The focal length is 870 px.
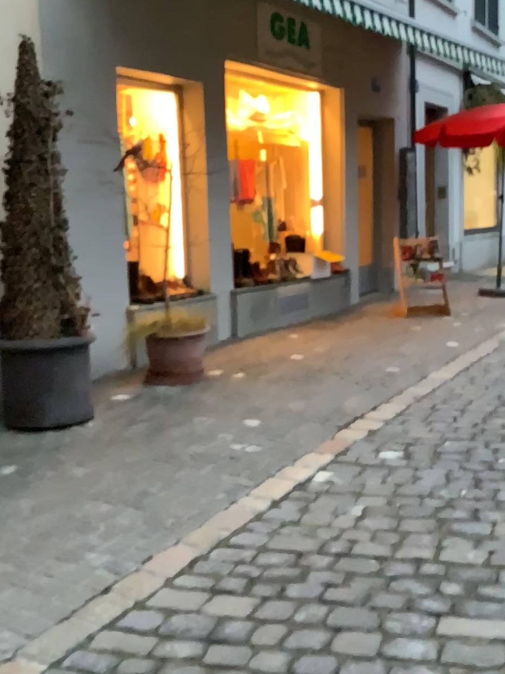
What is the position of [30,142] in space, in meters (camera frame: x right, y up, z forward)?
(-1.24, 1.08, 4.81)

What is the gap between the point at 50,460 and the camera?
4.39 meters

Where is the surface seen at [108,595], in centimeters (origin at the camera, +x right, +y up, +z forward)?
(-50, -89, 303)

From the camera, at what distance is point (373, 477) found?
409cm

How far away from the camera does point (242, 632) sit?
2.75 meters

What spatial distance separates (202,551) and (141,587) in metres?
0.36

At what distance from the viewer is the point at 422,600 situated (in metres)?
2.85

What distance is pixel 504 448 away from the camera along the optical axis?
4.34 m

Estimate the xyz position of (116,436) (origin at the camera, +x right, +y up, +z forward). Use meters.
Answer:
(-0.74, -0.54, 4.75)

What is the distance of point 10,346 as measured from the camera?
192 inches

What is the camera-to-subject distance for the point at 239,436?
187 inches

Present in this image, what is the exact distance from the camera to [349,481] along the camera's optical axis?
13.3 ft

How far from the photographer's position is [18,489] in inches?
157
